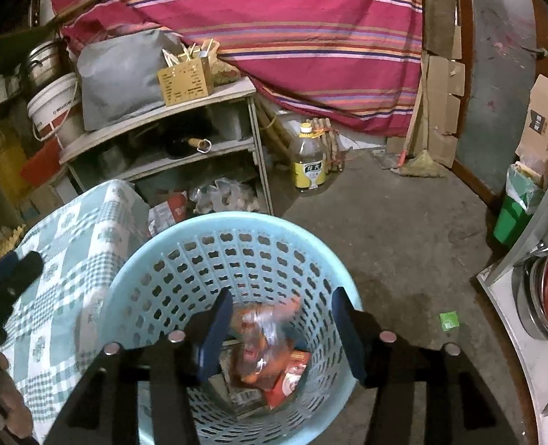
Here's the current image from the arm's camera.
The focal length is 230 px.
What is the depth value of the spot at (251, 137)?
About 30.8 inches.
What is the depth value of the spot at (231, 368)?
About 11.2 inches.
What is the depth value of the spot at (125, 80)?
About 21.9 inches.
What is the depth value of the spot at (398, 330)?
About 23.1 inches.
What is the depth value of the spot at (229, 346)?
About 12.2 inches.
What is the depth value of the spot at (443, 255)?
About 29.5 inches.
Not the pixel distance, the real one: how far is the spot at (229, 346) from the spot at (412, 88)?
About 58.4 inches.
